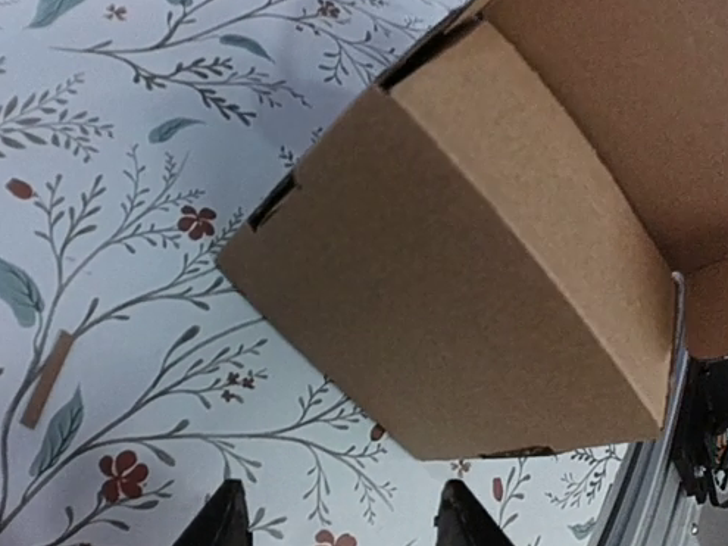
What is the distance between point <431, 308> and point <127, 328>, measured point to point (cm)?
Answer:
9.1
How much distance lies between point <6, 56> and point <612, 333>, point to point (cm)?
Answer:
21.4
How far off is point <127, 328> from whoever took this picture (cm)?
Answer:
14.1
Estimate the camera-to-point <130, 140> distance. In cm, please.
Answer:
16.1
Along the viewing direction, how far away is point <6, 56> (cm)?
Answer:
13.9
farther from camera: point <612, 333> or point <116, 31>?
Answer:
point <116, 31>
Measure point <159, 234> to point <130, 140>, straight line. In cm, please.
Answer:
3.8
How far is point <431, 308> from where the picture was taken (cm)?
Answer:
12.6
